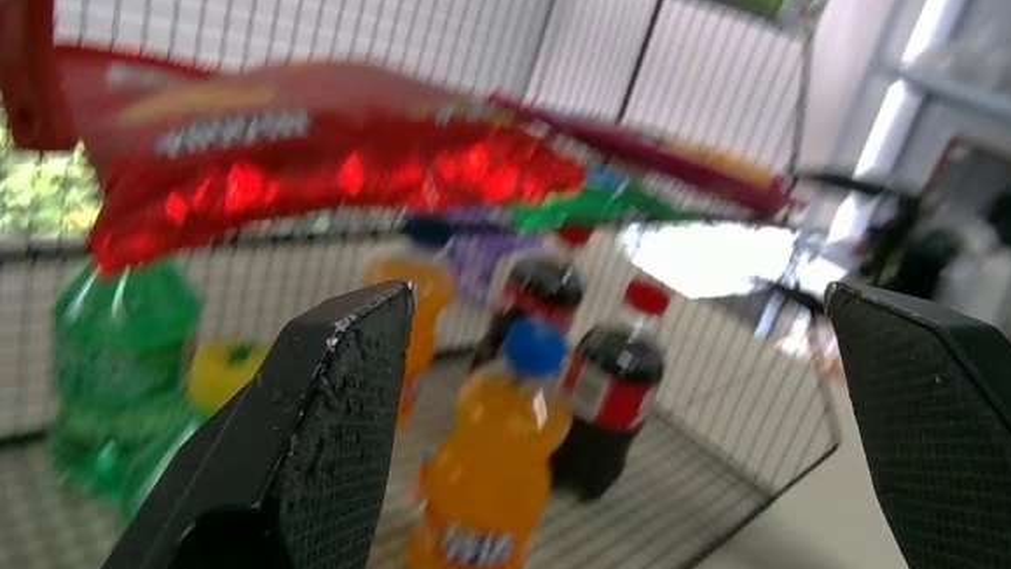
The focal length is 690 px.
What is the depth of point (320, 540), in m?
0.066
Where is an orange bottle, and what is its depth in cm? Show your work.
Location: (486, 482)
Edges: (441, 447), (548, 488)
Apparent size = √((548 − 441)² + (488 − 447)²) = 115 px
Physical size ≈ 5.3 cm
Distance from the camera = focal length × physical size ÷ apparent size = 690 × 5.3 ÷ 115 = 31.8 cm
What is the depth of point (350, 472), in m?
0.074
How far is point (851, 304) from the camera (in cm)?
9.8
